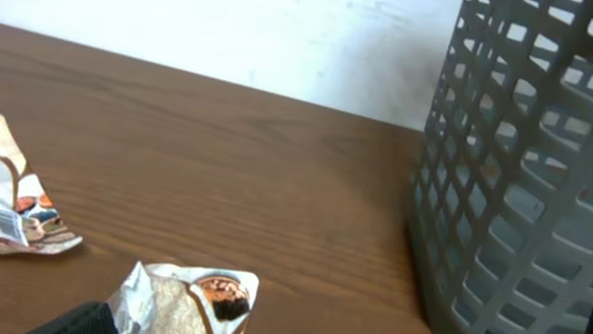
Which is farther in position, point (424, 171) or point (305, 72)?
point (305, 72)

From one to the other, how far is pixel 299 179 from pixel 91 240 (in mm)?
206

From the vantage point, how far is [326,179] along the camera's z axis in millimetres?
472

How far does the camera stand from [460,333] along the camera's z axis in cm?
28.4

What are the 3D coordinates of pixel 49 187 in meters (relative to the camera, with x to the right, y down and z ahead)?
(-0.198, 0.016, 0.363)

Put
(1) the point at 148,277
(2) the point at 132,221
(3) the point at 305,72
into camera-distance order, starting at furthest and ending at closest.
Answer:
(3) the point at 305,72
(2) the point at 132,221
(1) the point at 148,277

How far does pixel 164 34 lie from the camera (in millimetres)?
605

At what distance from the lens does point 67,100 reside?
0.479 meters

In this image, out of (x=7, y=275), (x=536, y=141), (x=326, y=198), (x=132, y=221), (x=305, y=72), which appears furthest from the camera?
(x=305, y=72)

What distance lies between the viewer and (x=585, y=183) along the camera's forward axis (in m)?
0.191

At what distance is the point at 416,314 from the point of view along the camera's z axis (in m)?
0.339

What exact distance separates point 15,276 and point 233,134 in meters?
0.263

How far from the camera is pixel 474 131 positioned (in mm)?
284

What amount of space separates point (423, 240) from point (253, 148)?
0.218 metres

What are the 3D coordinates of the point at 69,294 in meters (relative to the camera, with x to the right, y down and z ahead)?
(-0.144, 0.081, 0.285)

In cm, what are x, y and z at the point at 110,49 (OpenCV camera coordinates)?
(-25.4, -16.1, 61.9)

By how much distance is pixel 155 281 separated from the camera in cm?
24.6

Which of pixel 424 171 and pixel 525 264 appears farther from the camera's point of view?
pixel 424 171

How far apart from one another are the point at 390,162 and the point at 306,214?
0.171m

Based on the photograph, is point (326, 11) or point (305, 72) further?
point (305, 72)

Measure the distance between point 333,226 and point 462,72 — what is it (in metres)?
0.176

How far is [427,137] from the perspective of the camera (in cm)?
39.2

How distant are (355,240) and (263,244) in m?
0.087
